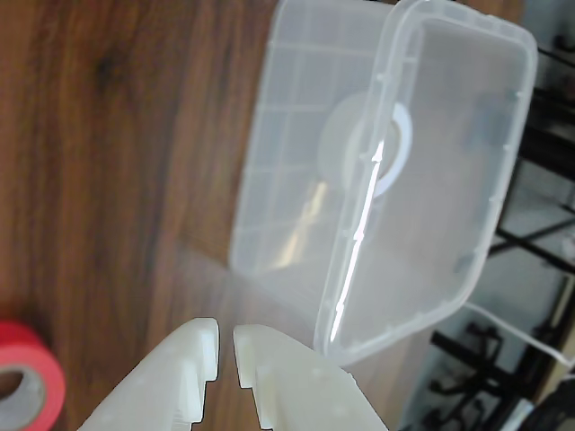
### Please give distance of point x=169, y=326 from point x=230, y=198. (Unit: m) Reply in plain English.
It comes to 0.127 m.

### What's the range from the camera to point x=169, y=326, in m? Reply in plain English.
Its depth is about 0.198 m.

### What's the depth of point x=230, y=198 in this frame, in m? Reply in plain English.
Around 0.202 m.

